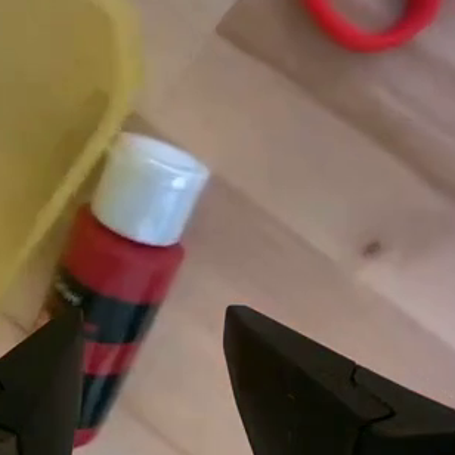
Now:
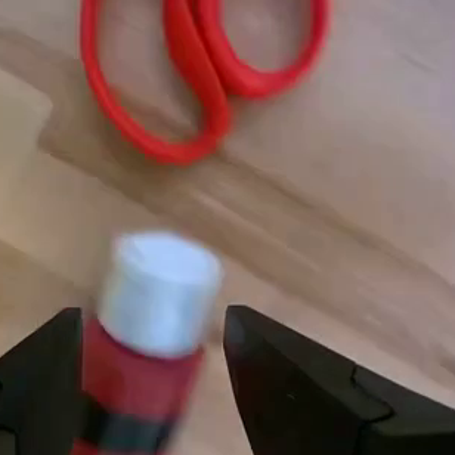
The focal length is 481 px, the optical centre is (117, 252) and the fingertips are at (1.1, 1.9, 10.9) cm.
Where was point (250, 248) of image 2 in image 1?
[429, 154]
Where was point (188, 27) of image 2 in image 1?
out of view
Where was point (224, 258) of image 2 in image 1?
[395, 164]
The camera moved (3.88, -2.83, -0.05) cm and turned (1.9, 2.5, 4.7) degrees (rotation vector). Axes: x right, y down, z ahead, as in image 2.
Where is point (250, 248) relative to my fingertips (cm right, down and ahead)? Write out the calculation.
Match in image 1: (429, 154)
Lens distortion: small
Corrected for the turn = (429, 154) rotated by (-1.9, -2.5, -4.7) degrees = (390, 149)
Shift in x = 390 - 250 = 140 px
Pixels from centre = 390 - 117 = 273 px
Depth = (focal length × move right - pixels from centre × move ahead) / shift = (481 × 3.88 - 273 × (-0.05)) / 140 = (1866.28 - (-13.65)) / 140 = 1879.93 / 140 = 13.4 cm
Right of the camera = (x - centre x) × depth / focal length = (250 - 117) × 13.4 / 481 = 3.7 cm
Down from the camera = (y - centre y) × depth / focal length = (248 - 252) × 13.4 / 481 = -0.1 cm
From the fingertips = (right, down, depth) - fingertips = (3.7, -0.1, 13.4) - (1.1, 1.9, 10.9) = (2.6, -2.0, 2.5) cm
Is that point where the fingertips would close? no
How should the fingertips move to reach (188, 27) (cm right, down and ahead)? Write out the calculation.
Match in image 1: out of view, so can't triangulate
Estimated depth ≈ 11.2 cm
Right of the camera = (x - centre x) × depth / focal length = (188 - 117) × 11.2 / 481 = 1.7 cm
Down from the camera = (y - centre y) × depth / focal length = (27 - 252) × 11.2 / 481 = -5.2 cm
From the fingertips = (right, down, depth) - fingertips = (1.7, -5.2, 11.2) - (1.1, 1.9, 10.9) = (0.6, -7.1, 0.3) cm
Is that point where the fingertips would close? no
